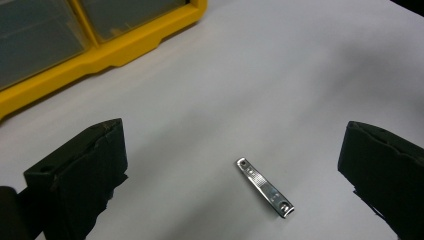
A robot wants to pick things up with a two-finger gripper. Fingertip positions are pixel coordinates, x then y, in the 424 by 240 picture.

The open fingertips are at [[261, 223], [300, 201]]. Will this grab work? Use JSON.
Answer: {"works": true}

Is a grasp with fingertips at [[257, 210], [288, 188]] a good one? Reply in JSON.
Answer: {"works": true}

